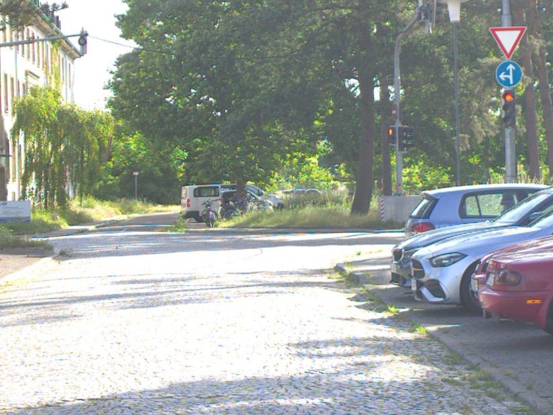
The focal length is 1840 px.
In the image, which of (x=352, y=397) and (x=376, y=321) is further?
(x=376, y=321)

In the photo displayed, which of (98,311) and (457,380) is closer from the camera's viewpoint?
(457,380)

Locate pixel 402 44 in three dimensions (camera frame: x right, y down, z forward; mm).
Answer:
(4571, -5876, 67193)

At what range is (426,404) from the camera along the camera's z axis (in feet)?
43.4

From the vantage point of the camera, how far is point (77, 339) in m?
18.5

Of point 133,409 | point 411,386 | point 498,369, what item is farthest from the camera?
point 498,369

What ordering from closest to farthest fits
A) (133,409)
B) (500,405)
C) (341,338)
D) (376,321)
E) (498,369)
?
(133,409), (500,405), (498,369), (341,338), (376,321)

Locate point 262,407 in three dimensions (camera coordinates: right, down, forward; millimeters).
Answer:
(-95, 1372, 12764)

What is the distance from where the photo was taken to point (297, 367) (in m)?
15.6

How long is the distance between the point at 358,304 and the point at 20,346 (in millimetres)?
7593

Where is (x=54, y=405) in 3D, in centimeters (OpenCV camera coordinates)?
(-156, 138, 1292)

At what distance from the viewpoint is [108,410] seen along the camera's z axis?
12.5 m

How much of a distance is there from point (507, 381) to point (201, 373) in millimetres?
2474

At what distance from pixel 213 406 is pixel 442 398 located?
6.34ft

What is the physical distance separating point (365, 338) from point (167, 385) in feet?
15.3

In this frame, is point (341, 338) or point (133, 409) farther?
point (341, 338)

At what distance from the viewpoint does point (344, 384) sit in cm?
1448

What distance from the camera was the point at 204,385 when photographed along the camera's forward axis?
14.2m

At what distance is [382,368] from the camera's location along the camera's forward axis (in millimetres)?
15622

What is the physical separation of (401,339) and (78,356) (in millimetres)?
3834

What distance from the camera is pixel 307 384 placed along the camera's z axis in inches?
569

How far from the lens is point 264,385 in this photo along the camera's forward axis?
14277 mm

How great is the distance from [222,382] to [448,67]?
52.6 meters
